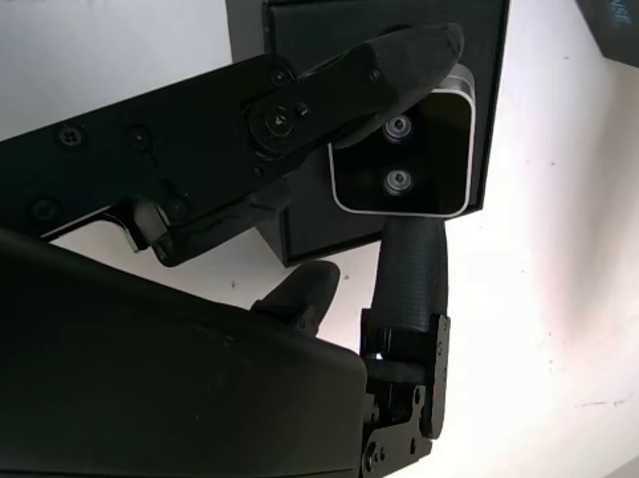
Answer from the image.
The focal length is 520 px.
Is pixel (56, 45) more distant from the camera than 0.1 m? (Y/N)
Y

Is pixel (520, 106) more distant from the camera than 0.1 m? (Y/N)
Y

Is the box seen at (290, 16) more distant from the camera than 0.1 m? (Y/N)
Y

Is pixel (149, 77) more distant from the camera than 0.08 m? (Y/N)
Y

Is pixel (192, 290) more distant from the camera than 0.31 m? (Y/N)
N

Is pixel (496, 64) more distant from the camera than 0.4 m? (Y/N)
N

